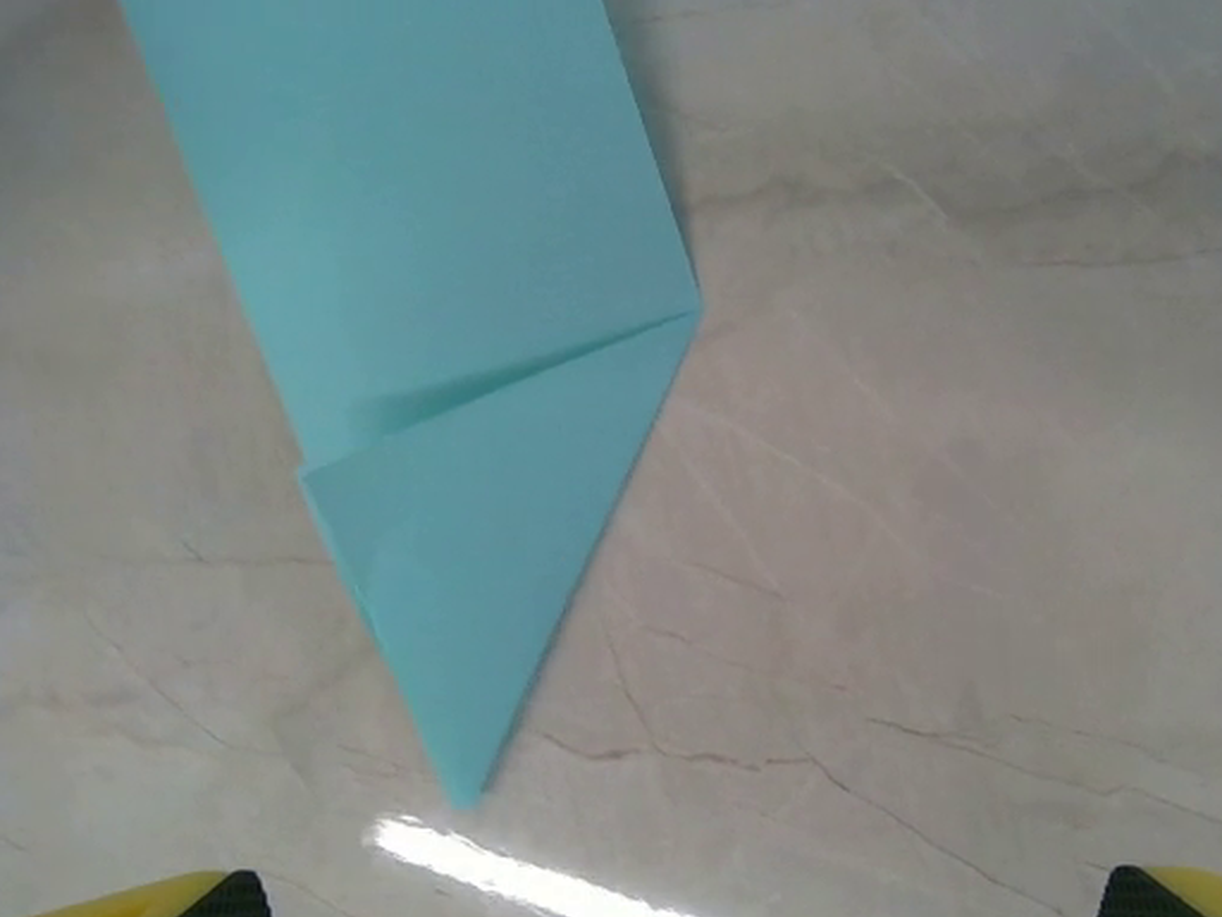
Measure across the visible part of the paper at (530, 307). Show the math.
Actual span ~ 9.4 cm
Edges: (284, 401), (684, 250)
Span in the image = sqrt((684 - 284)**2 + (401 - 250)**2) = 428 px
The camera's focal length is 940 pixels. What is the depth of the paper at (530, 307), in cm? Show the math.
Depth = focal length * actual span / span in the image = 940 * 9.4 / 428 = 20.6 cm
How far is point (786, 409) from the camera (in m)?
0.200
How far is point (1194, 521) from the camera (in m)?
0.178
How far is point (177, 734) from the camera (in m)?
0.257
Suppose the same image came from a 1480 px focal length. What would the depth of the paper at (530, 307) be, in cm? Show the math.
Depth = focal length * actual span / span in the image = 1480 * 9.4 / 428 = 32.5 cm
